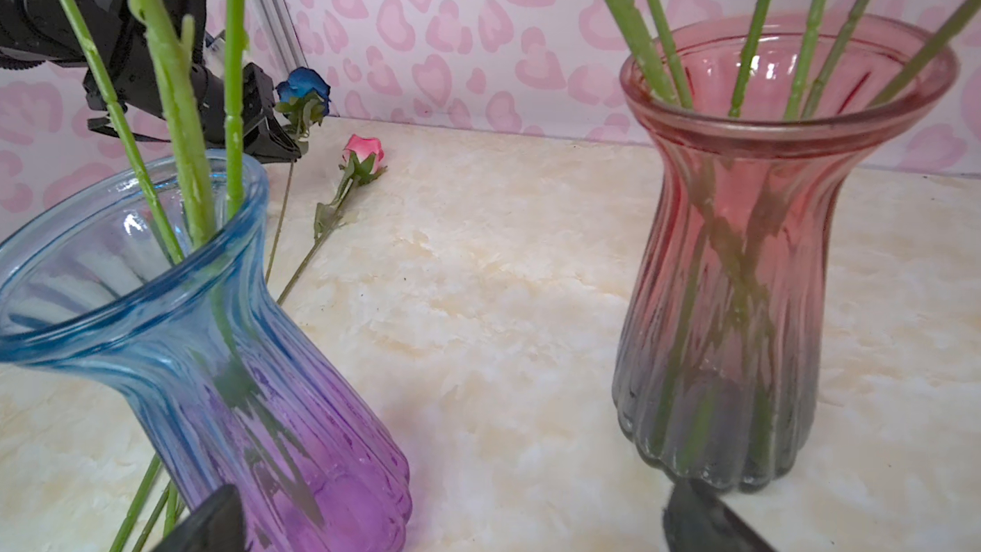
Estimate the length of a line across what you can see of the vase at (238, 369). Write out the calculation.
Real size ≈ 22.1 cm
Edge pixels: (52, 207), (408, 517)
Apparent size = sqrt((408 - 52)^2 + (517 - 207)^2) = 472 px
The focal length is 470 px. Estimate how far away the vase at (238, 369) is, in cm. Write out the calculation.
Depth = focal length * real size / apparent size = 470 * 22.1 / 472 = 22.0 cm
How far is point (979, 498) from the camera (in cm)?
23.9
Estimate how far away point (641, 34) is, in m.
0.173
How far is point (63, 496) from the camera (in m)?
0.350
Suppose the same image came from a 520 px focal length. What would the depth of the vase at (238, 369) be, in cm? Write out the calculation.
Depth = focal length * real size / apparent size = 520 * 22.1 / 472 = 24.3 cm
